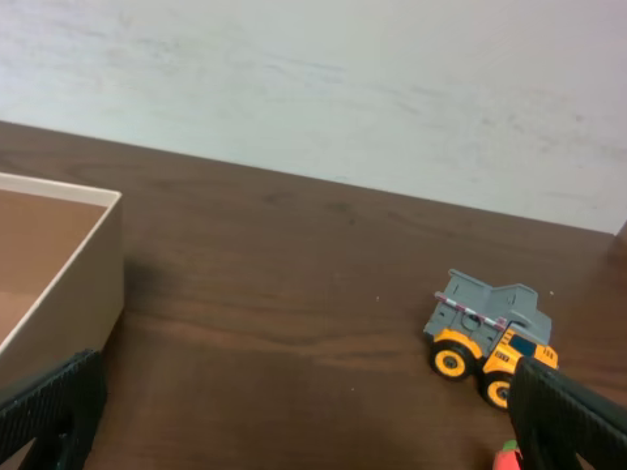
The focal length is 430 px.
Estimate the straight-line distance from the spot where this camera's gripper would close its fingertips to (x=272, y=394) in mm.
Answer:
214

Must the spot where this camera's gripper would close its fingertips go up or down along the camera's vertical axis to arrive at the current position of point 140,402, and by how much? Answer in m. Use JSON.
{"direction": "down", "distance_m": 0.072}

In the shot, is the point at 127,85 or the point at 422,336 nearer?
the point at 422,336

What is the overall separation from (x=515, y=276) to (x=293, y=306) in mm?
286

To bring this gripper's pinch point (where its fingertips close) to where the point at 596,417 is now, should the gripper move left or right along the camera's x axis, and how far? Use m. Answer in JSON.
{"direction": "right", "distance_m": 0.048}

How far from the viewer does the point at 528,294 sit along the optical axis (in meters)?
0.33

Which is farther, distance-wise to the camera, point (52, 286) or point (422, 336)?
point (422, 336)

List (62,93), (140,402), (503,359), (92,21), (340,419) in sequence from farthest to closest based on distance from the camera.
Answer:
(62,93) > (92,21) > (503,359) > (340,419) > (140,402)

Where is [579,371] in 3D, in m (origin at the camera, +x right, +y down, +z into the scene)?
(0.236, 0.122, 0.382)

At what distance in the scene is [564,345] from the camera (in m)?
0.41

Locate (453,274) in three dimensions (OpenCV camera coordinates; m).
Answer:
(0.115, 0.033, 0.353)

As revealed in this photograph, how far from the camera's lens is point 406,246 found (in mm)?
509

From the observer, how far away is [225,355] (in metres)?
0.31

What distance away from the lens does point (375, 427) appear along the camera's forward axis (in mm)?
288

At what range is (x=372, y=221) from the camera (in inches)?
21.36

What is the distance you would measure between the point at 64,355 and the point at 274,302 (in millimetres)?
184

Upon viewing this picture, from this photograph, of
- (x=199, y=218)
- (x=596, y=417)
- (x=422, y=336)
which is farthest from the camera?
(x=199, y=218)

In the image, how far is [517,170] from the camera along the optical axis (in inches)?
24.27

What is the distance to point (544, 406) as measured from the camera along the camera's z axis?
0.08 metres

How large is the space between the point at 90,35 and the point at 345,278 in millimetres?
428

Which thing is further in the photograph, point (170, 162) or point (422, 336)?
point (170, 162)

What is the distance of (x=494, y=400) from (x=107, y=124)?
1.825 feet

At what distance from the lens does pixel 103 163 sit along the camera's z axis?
1.700 ft

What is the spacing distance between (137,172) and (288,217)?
0.642ft

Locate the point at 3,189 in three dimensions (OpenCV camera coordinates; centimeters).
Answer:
(-20.1, -2.9, 26.6)

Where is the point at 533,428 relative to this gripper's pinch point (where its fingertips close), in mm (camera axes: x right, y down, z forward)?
(47, 5, -9)

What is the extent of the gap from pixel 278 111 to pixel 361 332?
1.076ft
